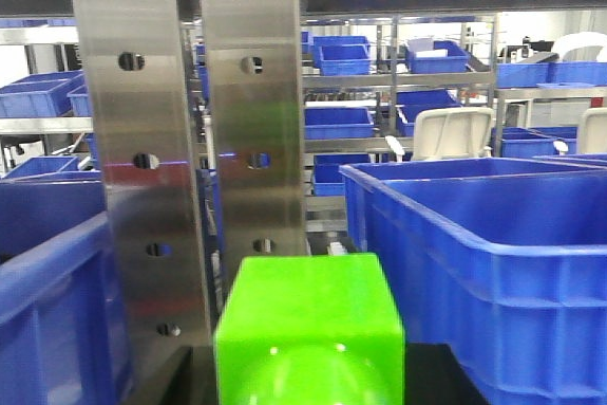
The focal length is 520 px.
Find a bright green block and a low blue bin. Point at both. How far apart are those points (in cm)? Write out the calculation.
Bright green block: at (308, 307), depth: about 9.5 cm
Low blue bin: at (41, 338), depth: about 24.0 cm
Difference in the image plane: about 12.6 cm
Depth difference = 24.0 - 9.5 = 14.5 cm
Distance = sqrt(difference in the image plane^2 + depth difference^2) = sqrt(12.6^2 + 14.5^2) = 19.2 cm
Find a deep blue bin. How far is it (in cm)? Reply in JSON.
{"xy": [507, 276], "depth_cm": 25.3}
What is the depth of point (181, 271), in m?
0.285
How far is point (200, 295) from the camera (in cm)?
29.0
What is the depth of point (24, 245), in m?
0.620
